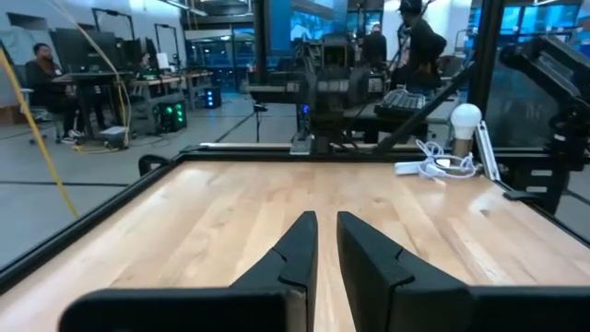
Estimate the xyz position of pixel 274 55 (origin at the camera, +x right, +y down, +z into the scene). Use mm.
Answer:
(-87, -428, 1128)

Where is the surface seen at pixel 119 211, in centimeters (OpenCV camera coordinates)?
(-31.4, 7.5, 52.3)

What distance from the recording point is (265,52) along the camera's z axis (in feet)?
3.759

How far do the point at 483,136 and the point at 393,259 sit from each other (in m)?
0.717

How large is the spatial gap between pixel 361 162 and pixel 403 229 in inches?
12.33

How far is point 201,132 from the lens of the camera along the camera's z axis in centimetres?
447.3

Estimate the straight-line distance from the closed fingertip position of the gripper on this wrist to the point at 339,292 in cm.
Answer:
25.4

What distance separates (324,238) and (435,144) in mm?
432

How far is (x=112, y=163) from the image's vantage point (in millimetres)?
3366

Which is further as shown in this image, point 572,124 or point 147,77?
point 147,77

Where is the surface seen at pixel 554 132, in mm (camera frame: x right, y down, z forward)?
(636, -91, 731)

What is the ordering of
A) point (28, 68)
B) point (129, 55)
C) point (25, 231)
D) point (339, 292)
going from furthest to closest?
point (129, 55)
point (28, 68)
point (25, 231)
point (339, 292)

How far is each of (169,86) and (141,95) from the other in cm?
79.7

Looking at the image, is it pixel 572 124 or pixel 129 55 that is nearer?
pixel 572 124

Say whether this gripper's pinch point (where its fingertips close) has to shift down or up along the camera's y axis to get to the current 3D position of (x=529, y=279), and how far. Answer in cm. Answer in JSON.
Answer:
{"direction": "down", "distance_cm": 10.9}

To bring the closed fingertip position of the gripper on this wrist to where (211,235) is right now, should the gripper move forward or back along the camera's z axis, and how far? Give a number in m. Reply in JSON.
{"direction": "forward", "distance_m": 0.335}

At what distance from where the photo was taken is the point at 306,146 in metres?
0.809

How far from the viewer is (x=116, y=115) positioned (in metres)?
4.145

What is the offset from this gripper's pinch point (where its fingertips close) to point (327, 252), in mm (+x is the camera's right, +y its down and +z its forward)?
(31, 93, 292)

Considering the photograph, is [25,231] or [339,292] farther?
[25,231]

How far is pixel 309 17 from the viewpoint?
1153 millimetres

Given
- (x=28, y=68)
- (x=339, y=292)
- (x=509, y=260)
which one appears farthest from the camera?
(x=28, y=68)

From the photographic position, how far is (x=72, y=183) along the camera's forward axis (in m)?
2.836

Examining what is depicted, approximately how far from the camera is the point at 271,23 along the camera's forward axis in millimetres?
1063

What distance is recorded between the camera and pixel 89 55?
3750mm

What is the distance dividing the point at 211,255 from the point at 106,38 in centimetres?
465.6

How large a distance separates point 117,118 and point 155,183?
4237mm
